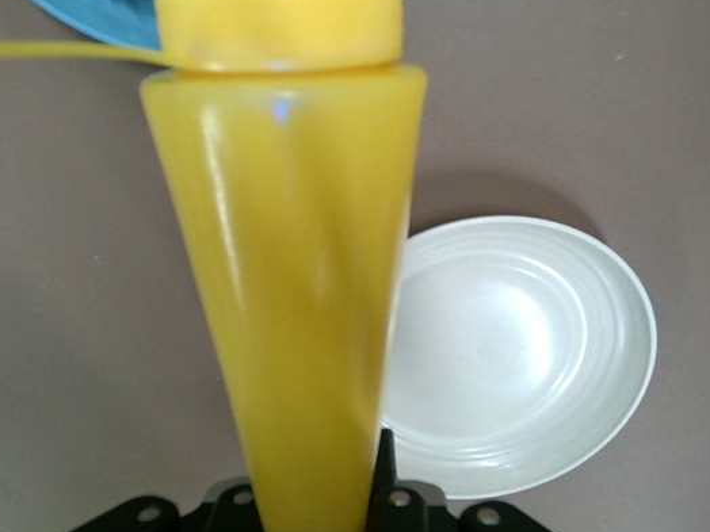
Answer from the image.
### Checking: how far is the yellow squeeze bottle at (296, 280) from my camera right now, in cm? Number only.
9.6

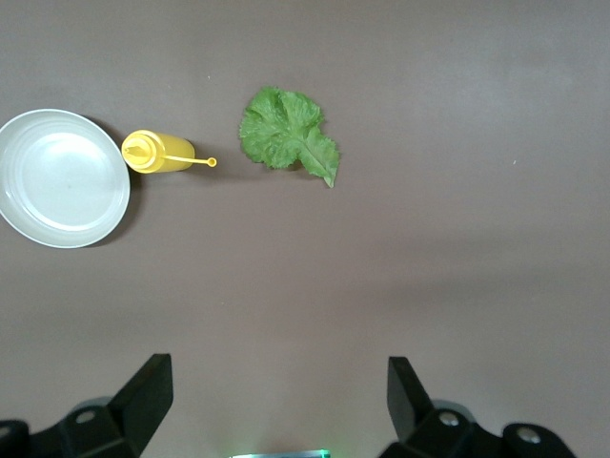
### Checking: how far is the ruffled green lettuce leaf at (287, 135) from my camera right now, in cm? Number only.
53.5

